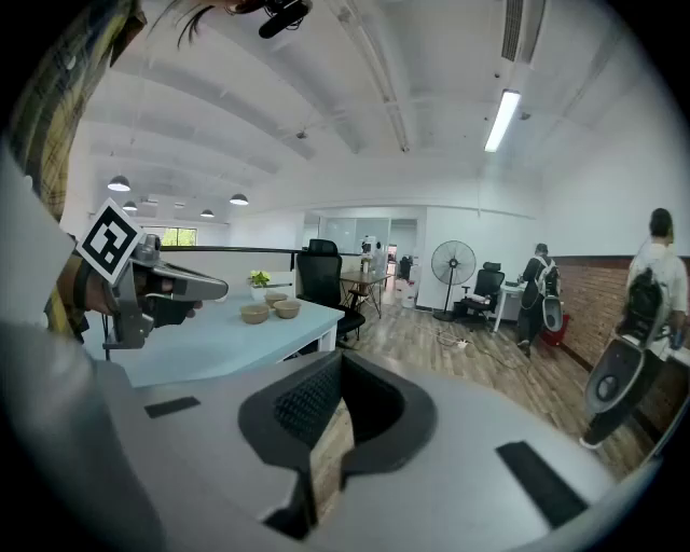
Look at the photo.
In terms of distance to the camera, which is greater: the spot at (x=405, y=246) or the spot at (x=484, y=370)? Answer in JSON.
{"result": "spot at (x=405, y=246)"}
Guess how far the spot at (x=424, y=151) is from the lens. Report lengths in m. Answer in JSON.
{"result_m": 2.72}
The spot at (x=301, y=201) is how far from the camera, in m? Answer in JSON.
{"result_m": 4.19}
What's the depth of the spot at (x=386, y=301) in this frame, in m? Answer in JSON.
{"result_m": 3.61}
